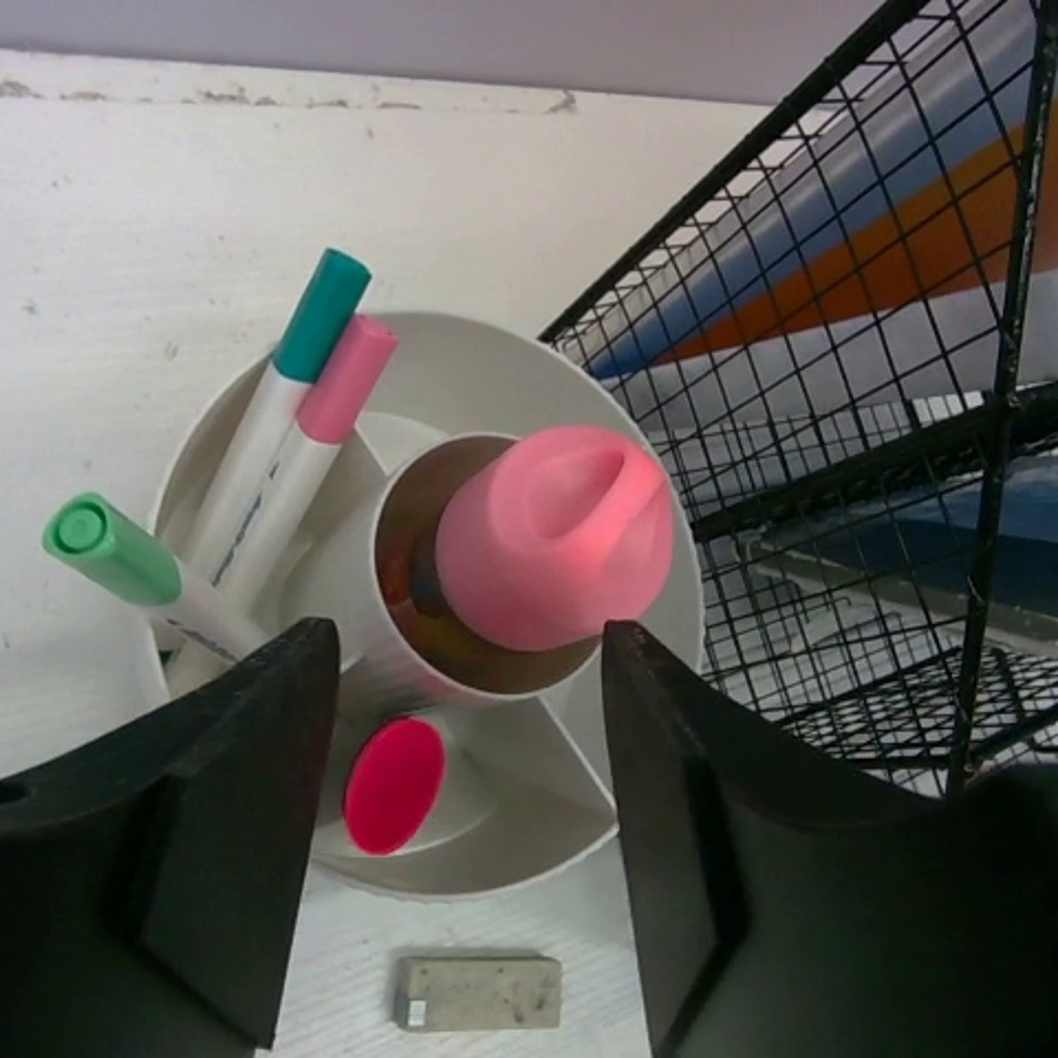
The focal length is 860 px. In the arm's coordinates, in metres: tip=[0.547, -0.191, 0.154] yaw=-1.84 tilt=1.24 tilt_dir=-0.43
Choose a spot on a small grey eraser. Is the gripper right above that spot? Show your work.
Small grey eraser: at (459, 992)
Where the gripper would land: (395, 671)
Gap right in the image: about 0.058 m
Gap up in the image: about -0.083 m
Image right, in the arm's axes = (cos(yaw), sin(yaw)) = (cos(-1.84), sin(-1.84)) = (-0.266, -0.964)
Image up, in the arm's axes = (-sin(yaw), cos(yaw)) = (0.964, -0.266)
Move = gap right * image right + gap up * image up = 0.058 * (-0.266, -0.964) + (-0.083) * (0.964, -0.266) = (-0.095, -0.034) m
Target = tip + move = (0.547, -0.191) + (-0.095, -0.034) = (0.452, -0.225) m
Distance to move = sqrt((-0.095)^2 + (-0.034)^2) = 0.101 m
Lined up (within 0.02 m)? 0.101 >= 0.02, so no
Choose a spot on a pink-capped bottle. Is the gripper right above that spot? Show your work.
Pink-capped bottle: at (547, 545)
Where the gripper would land: (395, 671)
Gap right in the image: about 0.014 m
Gap up in the image: about 0.017 m
Image right, in the arm's axes = (cos(yaw), sin(yaw)) = (cos(-1.84), sin(-1.84)) = (-0.266, -0.964)
Image up, in the arm's axes = (-sin(yaw), cos(yaw)) = (0.964, -0.266)
Move = gap right * image right + gap up * image up = 0.014 * (-0.266, -0.964) + 0.017 * (0.964, -0.266) = (0.013, -0.018) m
Target = tip + move = (0.547, -0.191) + (0.013, -0.018) = (0.560, -0.209) m
Distance to move = sqrt(0.013^2 + (-0.018)^2) = 0.022 m
Lined up (within 0.02 m)? 0.022 >= 0.02, so no
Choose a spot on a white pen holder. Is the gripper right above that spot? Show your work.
White pen holder: at (508, 827)
Where the gripper would land: (395, 671)
Gap right in the image: about 0.047 m
Gap up in the image: about -0.032 m
Image right, in the arm's axes = (cos(yaw), sin(yaw)) = (cos(-1.84), sin(-1.84)) = (-0.266, -0.964)
Image up, in the arm's axes = (-sin(yaw), cos(yaw)) = (0.964, -0.266)
Move = gap right * image right + gap up * image up = 0.047 * (-0.266, -0.964) + (-0.032) * (0.964, -0.266) = (-0.043, -0.037) m
Target = tip + move = (0.547, -0.191) + (-0.043, -0.037) = (0.504, -0.228) m
Distance to move = sqrt((-0.043)^2 + (-0.037)^2) = 0.057 m
Lined up (within 0.02 m)? 0.057 >= 0.02, so no
